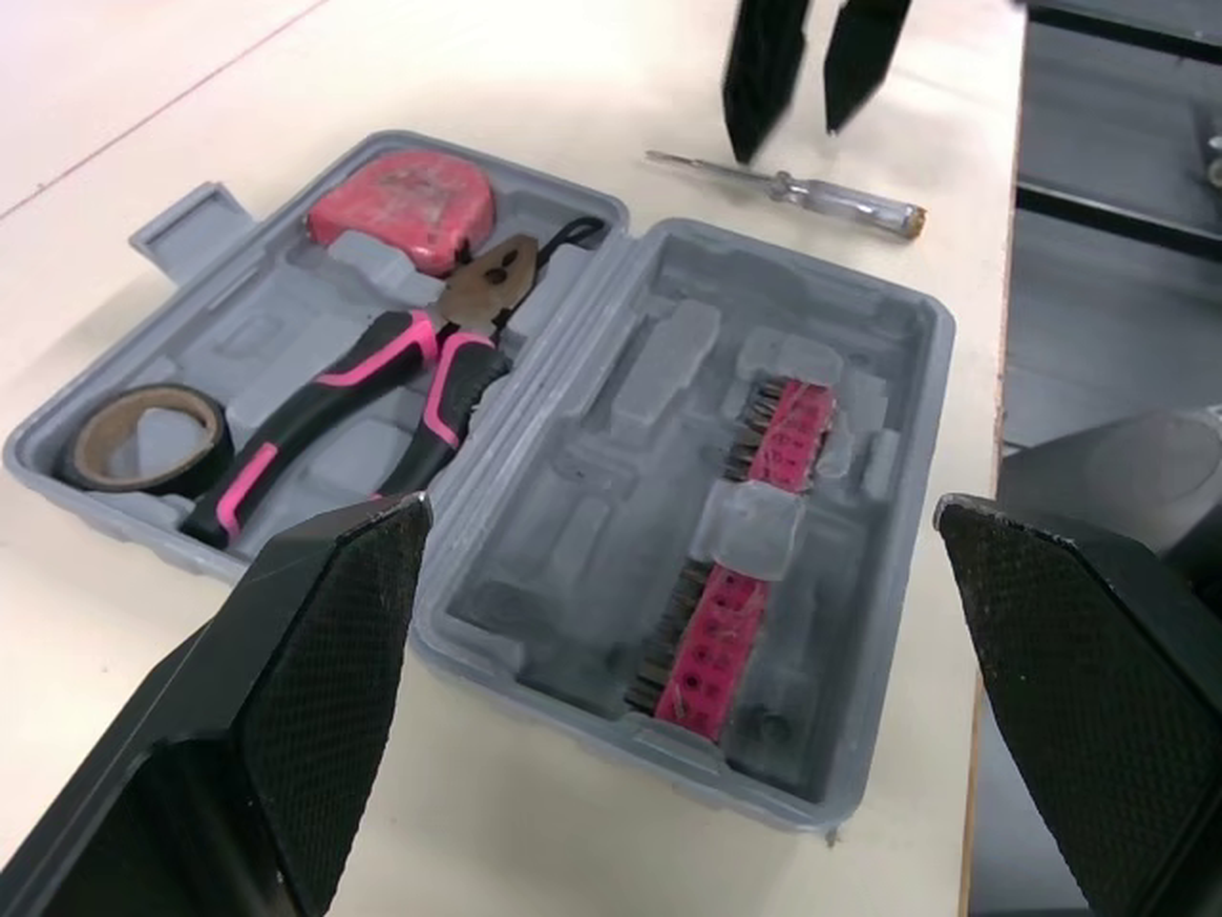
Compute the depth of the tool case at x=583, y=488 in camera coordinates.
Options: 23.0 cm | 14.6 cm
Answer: 23.0 cm
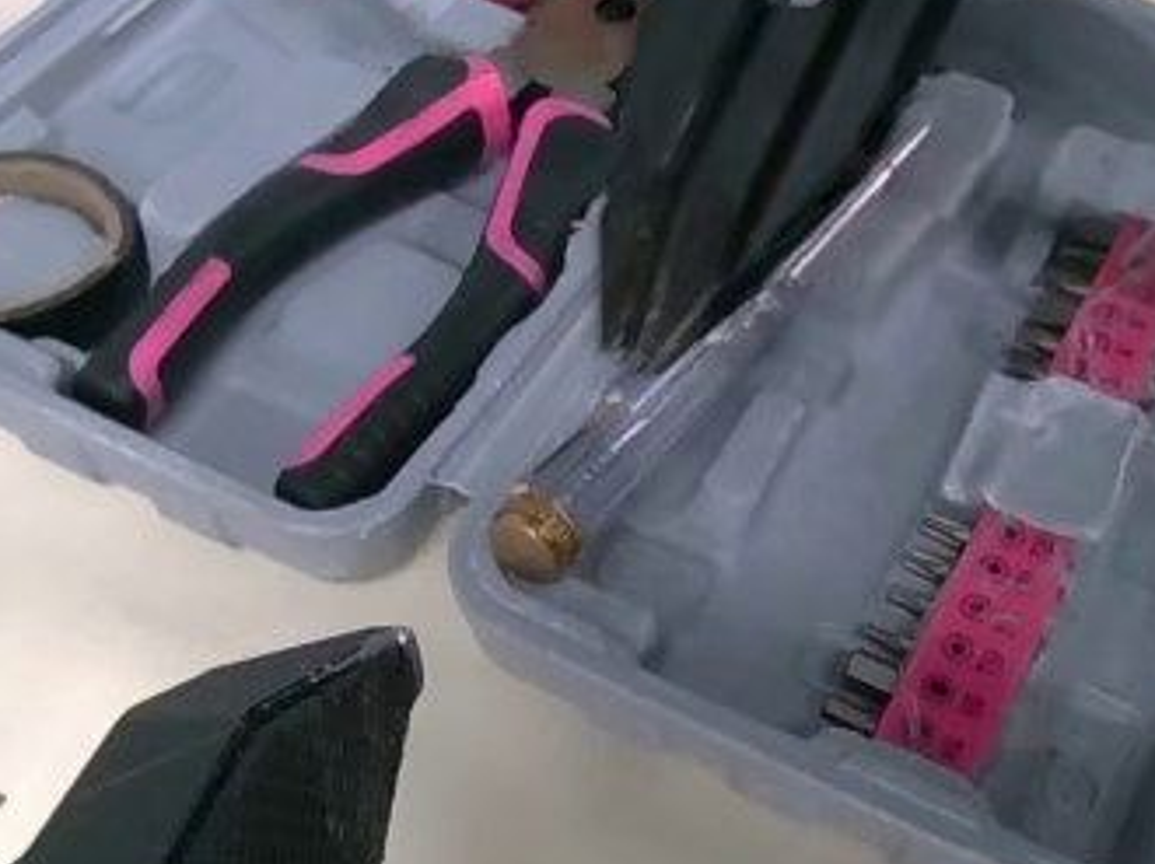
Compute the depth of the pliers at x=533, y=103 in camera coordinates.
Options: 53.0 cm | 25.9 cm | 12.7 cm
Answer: 25.9 cm
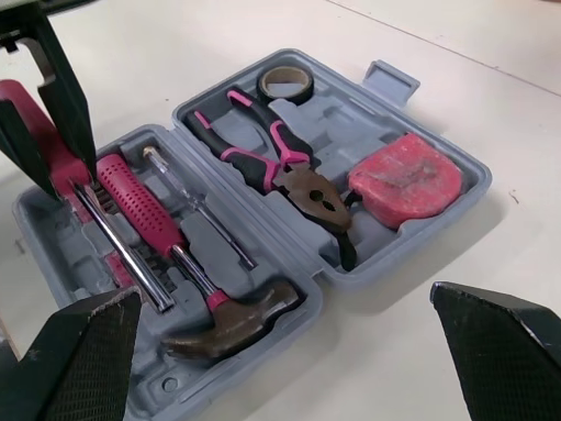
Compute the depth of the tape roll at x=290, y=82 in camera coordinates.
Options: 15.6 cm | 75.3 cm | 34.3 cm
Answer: 34.3 cm
